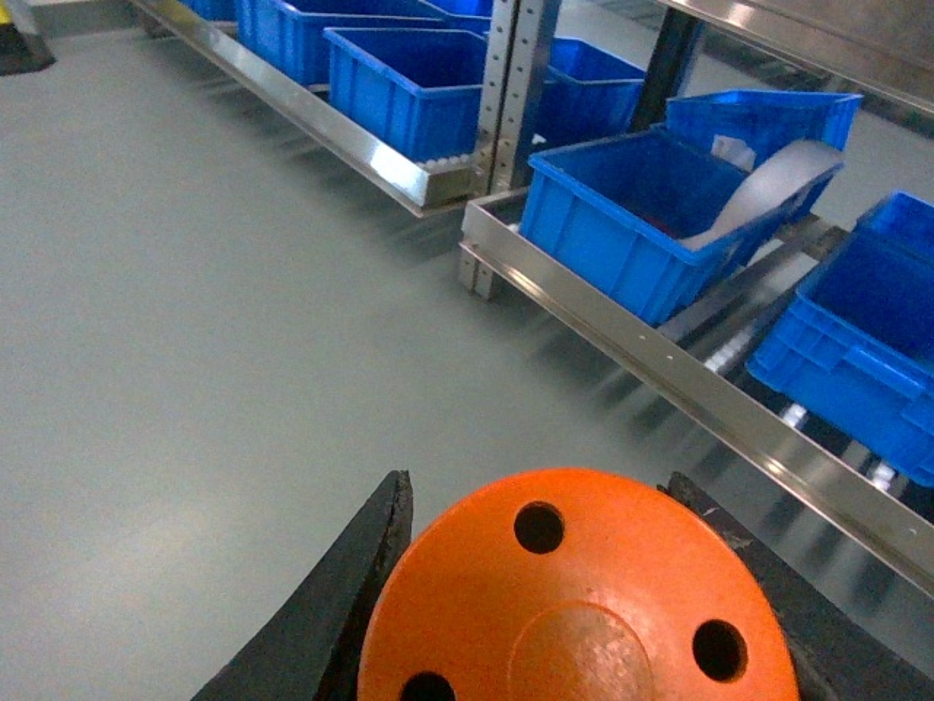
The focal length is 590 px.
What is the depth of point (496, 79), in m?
1.16
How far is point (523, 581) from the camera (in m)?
0.07
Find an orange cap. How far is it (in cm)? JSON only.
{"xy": [577, 592], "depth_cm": 6.4}
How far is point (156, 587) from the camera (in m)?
0.97
